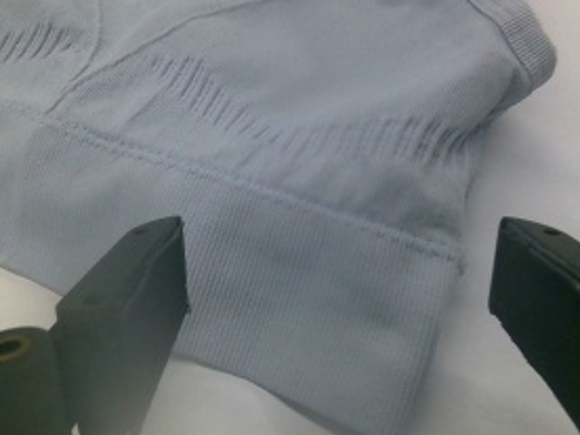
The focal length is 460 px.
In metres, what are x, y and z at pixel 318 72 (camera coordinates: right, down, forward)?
(0.011, -0.056, 0.176)

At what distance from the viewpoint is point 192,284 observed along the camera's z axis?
0.479ft

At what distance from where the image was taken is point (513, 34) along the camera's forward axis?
0.159 metres

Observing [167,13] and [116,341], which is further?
[167,13]

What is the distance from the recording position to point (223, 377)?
0.140 meters

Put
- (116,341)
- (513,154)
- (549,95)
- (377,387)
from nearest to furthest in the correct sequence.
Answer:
(116,341)
(377,387)
(513,154)
(549,95)

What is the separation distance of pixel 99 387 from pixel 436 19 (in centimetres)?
17.0

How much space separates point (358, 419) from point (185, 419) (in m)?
0.050

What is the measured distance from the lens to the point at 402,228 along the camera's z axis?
139 millimetres

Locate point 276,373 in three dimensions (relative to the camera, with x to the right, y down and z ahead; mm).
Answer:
(-4, 47, 138)

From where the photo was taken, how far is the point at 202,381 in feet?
0.457

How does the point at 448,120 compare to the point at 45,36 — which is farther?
the point at 45,36

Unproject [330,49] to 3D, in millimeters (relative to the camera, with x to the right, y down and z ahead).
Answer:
(16, -67, 181)

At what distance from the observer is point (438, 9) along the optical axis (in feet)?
0.577

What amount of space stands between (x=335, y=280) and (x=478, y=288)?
5.0cm

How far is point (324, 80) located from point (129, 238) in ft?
0.361

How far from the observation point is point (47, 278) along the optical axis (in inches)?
6.46

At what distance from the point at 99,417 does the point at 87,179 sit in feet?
0.379

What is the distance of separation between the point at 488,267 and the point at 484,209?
0.085ft

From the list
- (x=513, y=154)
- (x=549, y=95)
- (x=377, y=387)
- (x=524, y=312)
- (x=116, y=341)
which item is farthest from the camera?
(x=549, y=95)

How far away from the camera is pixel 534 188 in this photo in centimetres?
17.5

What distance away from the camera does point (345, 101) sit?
16.2 cm

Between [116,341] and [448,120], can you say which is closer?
[116,341]
